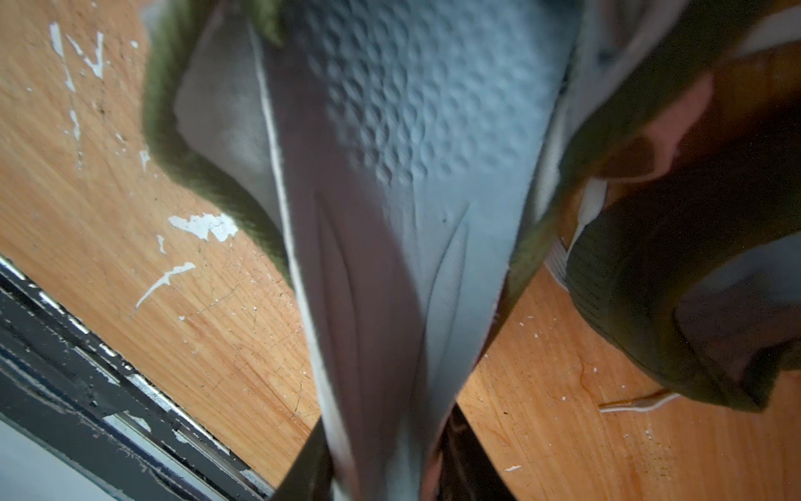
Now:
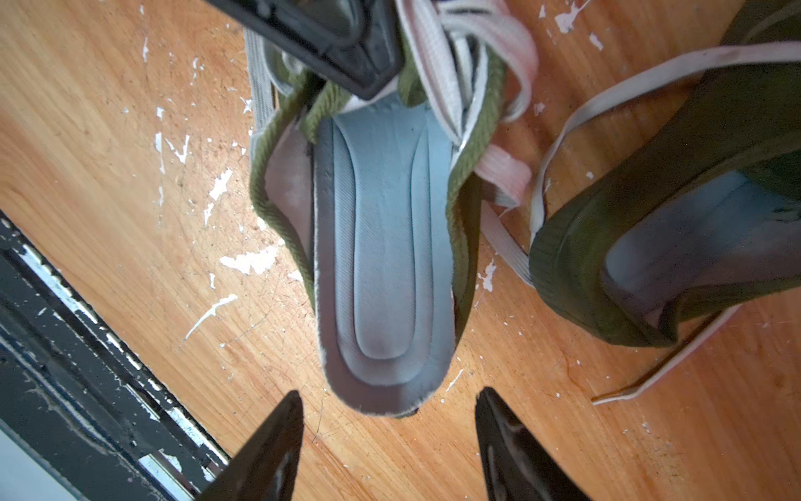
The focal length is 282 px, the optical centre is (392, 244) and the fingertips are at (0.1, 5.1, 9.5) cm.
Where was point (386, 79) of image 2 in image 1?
out of view
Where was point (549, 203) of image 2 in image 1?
[611, 186]
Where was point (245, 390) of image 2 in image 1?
[213, 365]
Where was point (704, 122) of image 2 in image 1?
out of view
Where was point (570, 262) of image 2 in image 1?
[641, 286]
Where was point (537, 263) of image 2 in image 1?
[583, 267]
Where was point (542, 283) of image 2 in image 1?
[584, 294]
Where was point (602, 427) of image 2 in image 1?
[602, 430]
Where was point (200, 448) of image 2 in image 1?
[168, 413]
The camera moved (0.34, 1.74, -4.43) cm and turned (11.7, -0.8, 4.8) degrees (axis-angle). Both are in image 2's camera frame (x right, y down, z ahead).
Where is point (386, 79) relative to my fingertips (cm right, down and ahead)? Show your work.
Same point in image 1: out of view, so can't triangulate
Estimated depth ~ 7.7 cm
Right of the camera ~ -0.1 cm
Down from the camera ~ -4.2 cm
From the fingertips = (right, down, depth) - fingertips = (-0.1, -4.2, 7.7) - (0.1, 5.1, 9.5) = (-0.2, -9.3, -1.8) cm
Between the fingers? no
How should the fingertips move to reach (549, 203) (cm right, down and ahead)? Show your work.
Same point in image 1: (611, 186)
Lens distortion: small
With the camera's turn undone = (611, 186) rotated by (-11.7, 0.8, -4.8) degrees = (608, 226)
Shift in x = 608 - 549 = 59 px
Pixels from centre = 608 - 392 = 216 px
Depth = (focal length * move right - pixels from centre * move ahead) / shift = (282 * 0.34 - 216 * (-4.43)) / 59 = (95.88 - (-956.88)) / 59 = 1052.76 / 59 = 17.8 cm
Right of the camera ~ 10.0 cm
Down from the camera ~ -2.4 cm
From the fingertips = (right, down, depth) - fingertips = (10.0, -2.4, 17.8) - (0.1, 5.1, 9.5) = (9.9, -7.5, 8.3) cm
Between the fingers? no
